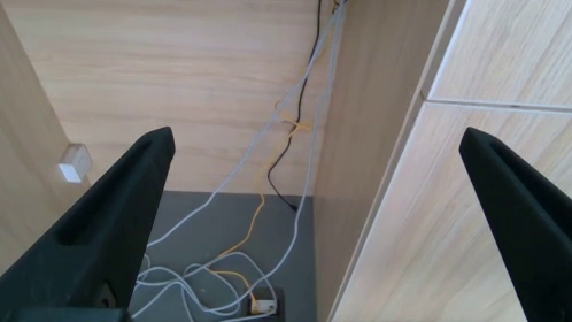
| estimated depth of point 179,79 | 98.9 centimeters |
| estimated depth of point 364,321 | 80.9 centimeters |
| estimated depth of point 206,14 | 85.8 centimeters |
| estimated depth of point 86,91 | 102.9 centimeters |
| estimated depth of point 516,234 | 9.9 centimeters |
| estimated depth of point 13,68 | 90.7 centimeters |
